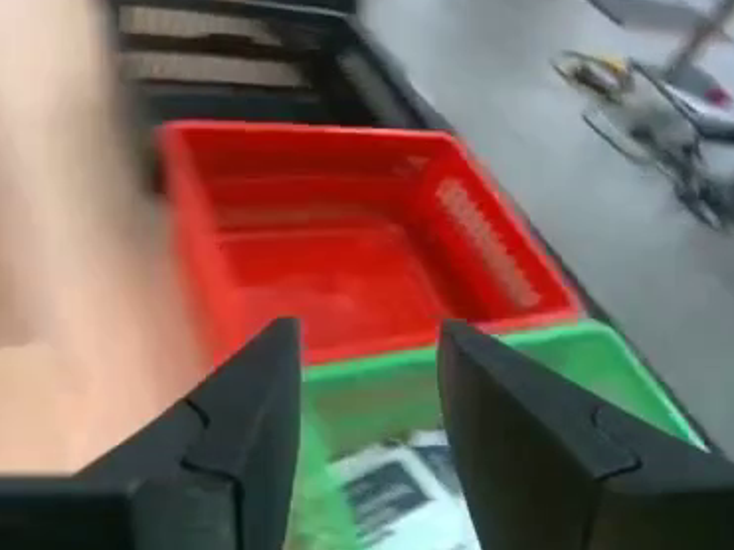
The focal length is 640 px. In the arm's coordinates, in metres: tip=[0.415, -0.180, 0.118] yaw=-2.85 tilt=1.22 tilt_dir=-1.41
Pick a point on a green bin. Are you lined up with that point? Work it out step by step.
Green bin: pixel (372, 398)
Going straight down, the gripper lands: below the image
Gap right in the image ≈ 0.044 m
Gap up in the image ≈ 0.054 m
Image right, in the arm's axes = (cos(yaw), sin(yaw)) = (cos(-2.85), sin(-2.85)) = (-0.958, -0.287)
Image up, in the arm's axes = (-sin(yaw), cos(yaw)) = (0.287, -0.958)
Move = gap right × image right + gap up × image up = 0.044 × (-0.958, -0.287) + 0.054 × (0.287, -0.958) = (-0.027, -0.064) m
New position = tip + move = (0.415, -0.180) + (-0.027, -0.064) = (0.388, -0.244) m
Distance to move = √((-0.027)² + (-0.064)²) = 0.069 m
Lined up (within 0.02 m)? 0.069 ≥ 0.02, so no
